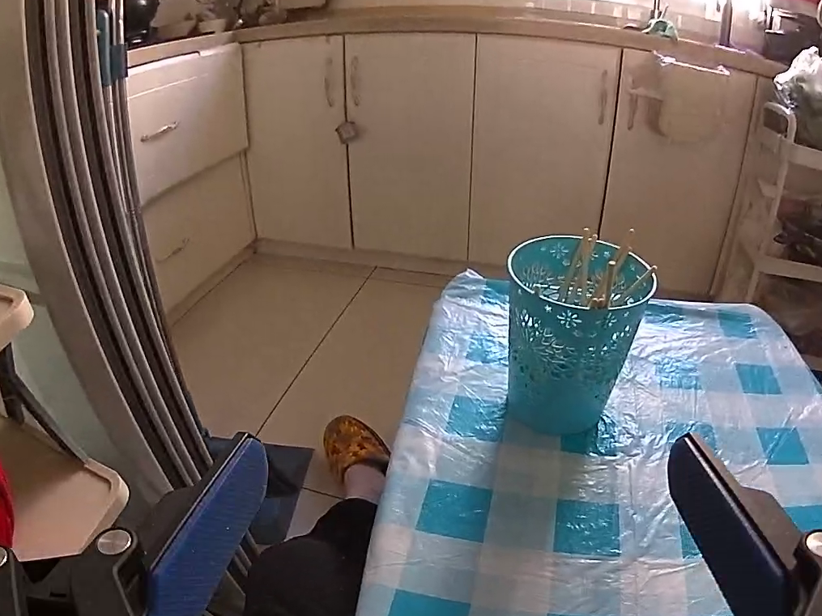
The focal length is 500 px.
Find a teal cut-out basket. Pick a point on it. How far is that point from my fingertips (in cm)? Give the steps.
Where the fingertips would meet: pixel (463, 428), depth: about 13.1 cm
Teal cut-out basket: pixel (569, 350), depth: about 40.4 cm
Ahead = object depth - fingertip depth = 40.4 - 13.1 = 27.3 cm
Right of the fingertips: about 8.7 cm
Down from the fingertips: about 0.8 cm
Total distance = sqrt(ahead^2 + right^2 + down^2) = sqrt(27.3^2 + 8.7^2 + 0.8^2) = 28.7 cm
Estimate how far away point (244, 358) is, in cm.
120.1
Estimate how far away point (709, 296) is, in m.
1.385
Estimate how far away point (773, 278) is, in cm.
112.0
